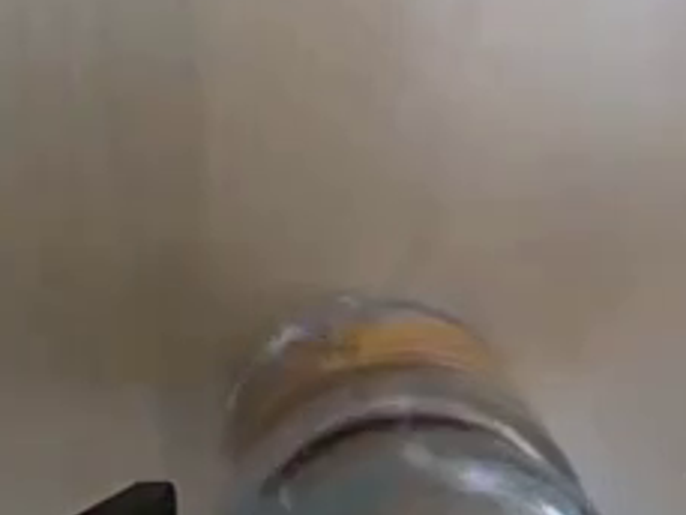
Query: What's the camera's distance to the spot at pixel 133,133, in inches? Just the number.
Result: 4.9
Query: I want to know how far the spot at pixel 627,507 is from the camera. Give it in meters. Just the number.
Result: 0.139
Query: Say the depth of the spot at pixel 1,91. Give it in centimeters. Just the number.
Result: 12.3
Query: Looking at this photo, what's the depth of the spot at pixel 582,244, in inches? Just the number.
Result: 5.1
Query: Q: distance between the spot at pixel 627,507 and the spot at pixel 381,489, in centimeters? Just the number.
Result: 6.9
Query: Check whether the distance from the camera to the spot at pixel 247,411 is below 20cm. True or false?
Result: True
